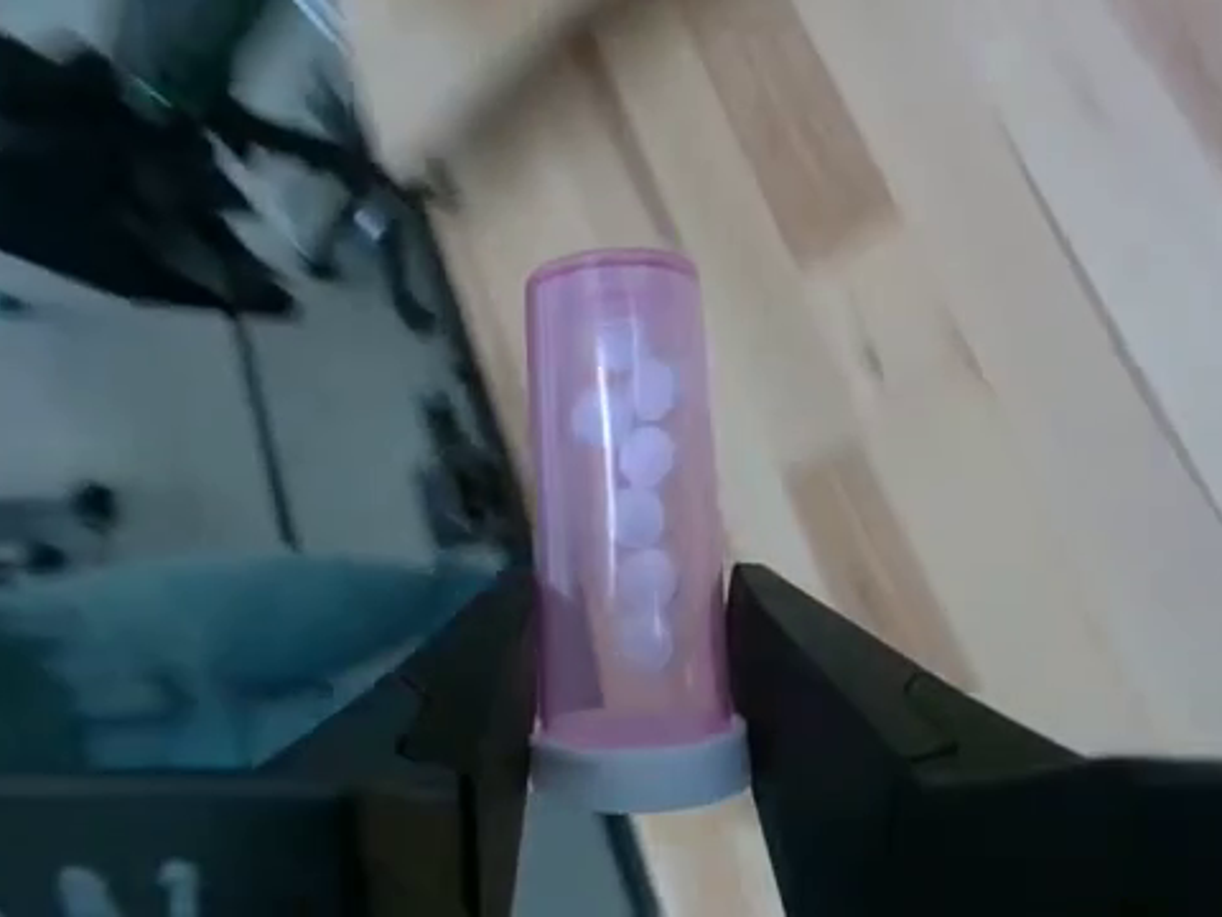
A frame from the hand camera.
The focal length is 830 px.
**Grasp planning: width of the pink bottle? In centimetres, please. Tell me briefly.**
Something like 2 centimetres.

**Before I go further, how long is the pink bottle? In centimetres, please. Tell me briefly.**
About 7 centimetres, I think.

